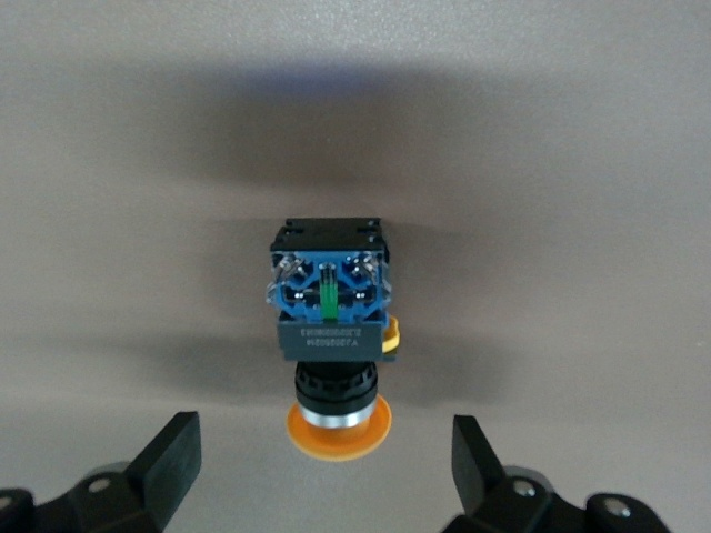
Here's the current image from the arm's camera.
**Question:** Depth estimate for the yellow button seen at (330, 322), please.
**Answer:** 13.0 cm

**Question:** In terms of depth, which comes first from the camera: the spot at (224, 231) or the spot at (163, 484)?
**Answer:** The spot at (163, 484)

**Question:** What's the camera depth reading for the spot at (272, 414)?
**Answer:** 18.6 cm

**Question:** From the camera's point of view, is the spot at (513, 140) more than 6.9 cm away? (yes/no)
**Answer:** Yes

**Question:** Estimate the true distance between the yellow button seen at (330, 322) and the spot at (108, 423).
**Answer:** 12.9 cm

**Question:** Tell me the distance from the camera to the spot at (260, 362).
**Answer:** 17.4 cm

**Question:** Is the spot at (108, 423) less than 10 cm from the camera? (yes/no)
**Answer:** No

**Question:** Give me the range from the camera to the spot at (526, 148).
**Answer:** 13.6 cm

